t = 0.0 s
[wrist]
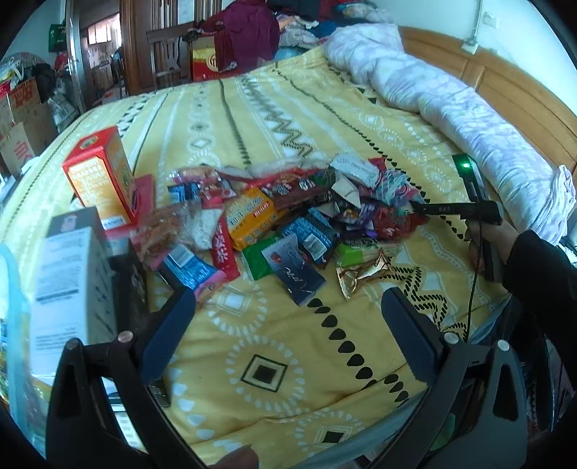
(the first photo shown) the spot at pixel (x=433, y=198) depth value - 0.41 m
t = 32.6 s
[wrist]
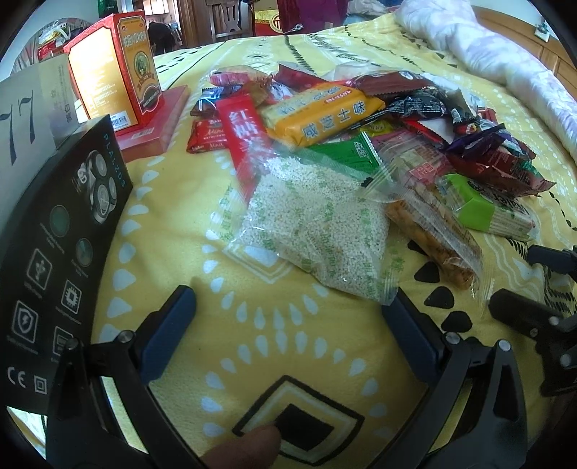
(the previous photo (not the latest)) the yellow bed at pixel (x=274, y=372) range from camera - 0.19 m
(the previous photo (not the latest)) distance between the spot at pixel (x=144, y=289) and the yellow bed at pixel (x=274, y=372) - 0.18 m
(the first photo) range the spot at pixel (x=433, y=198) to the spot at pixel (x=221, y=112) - 0.64 m
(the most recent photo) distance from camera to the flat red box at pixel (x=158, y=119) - 0.19 m
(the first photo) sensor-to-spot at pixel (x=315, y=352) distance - 0.21 m
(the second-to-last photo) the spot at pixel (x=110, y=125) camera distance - 0.57 m
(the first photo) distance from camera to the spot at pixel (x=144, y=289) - 0.23 m
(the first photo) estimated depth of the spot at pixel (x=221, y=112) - 0.61 m
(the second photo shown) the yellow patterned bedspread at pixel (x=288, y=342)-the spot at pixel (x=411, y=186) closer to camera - The yellow patterned bedspread at pixel (x=288, y=342)
